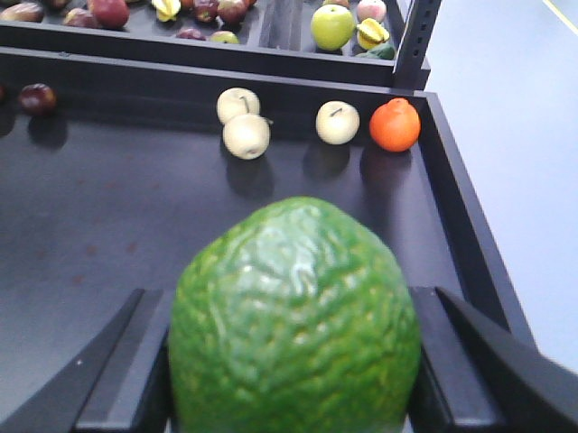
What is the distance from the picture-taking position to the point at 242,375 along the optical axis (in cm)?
8.2

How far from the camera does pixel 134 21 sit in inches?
47.99

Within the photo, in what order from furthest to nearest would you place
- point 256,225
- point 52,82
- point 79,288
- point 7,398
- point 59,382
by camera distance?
point 52,82 > point 79,288 > point 7,398 > point 256,225 > point 59,382

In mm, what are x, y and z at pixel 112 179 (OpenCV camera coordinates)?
(-298, -37, 761)

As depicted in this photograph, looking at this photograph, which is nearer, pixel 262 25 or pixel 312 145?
pixel 312 145

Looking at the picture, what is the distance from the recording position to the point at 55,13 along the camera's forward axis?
120.1cm

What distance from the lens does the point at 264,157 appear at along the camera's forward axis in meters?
0.842

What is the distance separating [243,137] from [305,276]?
71.5 centimetres

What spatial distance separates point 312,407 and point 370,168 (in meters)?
0.782

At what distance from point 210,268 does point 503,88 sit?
2.102 m

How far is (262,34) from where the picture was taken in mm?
1185

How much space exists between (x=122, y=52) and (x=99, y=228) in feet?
1.680

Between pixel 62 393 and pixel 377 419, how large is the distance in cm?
5.7

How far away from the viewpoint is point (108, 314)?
0.564 meters

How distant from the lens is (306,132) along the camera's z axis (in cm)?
91.6

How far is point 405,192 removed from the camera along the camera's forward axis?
0.797 meters

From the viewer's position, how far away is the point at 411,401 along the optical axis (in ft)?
0.313

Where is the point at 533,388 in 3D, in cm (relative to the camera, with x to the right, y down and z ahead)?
(3.7, 2.8, 6.8)

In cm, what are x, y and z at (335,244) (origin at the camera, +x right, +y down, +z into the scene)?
(1.0, 0.9, 9.4)

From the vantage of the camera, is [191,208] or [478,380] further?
[191,208]

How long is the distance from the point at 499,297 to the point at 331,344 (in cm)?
54.1

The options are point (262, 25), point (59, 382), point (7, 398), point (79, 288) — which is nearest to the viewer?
point (59, 382)

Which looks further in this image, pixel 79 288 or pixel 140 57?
pixel 140 57
